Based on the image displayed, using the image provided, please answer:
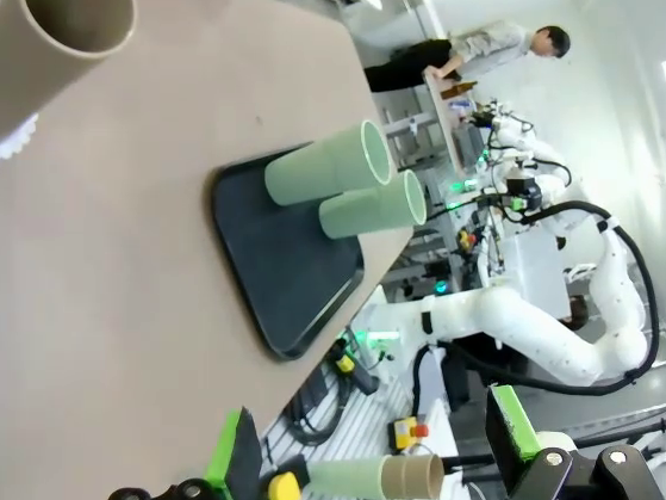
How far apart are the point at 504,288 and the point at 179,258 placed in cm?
77.7

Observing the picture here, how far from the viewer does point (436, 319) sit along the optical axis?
1014mm

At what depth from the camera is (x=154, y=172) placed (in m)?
0.42

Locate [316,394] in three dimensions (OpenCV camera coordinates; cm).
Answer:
(-3.4, 28.5, 82.9)

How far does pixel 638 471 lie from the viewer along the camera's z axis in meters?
0.07

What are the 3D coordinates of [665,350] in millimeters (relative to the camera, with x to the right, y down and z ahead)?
(3297, 1017, 3341)

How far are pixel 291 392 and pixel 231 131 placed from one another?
1.147ft

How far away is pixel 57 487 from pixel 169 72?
17.50 inches

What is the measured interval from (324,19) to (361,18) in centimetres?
312.4

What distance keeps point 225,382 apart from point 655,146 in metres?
4.24

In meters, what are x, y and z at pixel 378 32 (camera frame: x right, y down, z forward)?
(0.402, -1.982, 3.622)

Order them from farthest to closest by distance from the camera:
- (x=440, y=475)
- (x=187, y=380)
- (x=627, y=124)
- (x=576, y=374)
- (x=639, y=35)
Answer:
(x=627, y=124) → (x=639, y=35) → (x=576, y=374) → (x=440, y=475) → (x=187, y=380)

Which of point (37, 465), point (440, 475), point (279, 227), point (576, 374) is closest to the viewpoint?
point (37, 465)

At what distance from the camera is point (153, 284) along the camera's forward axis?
394mm

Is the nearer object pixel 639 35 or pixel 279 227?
pixel 279 227

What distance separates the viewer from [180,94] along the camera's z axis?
0.47 metres

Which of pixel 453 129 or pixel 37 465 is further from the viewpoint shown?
pixel 453 129

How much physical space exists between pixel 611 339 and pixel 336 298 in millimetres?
694

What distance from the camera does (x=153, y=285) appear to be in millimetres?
393

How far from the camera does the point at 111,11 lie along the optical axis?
22.4 cm

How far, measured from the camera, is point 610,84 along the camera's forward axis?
12.055 ft

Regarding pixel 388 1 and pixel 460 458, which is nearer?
pixel 460 458

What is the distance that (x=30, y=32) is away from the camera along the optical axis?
0.16m
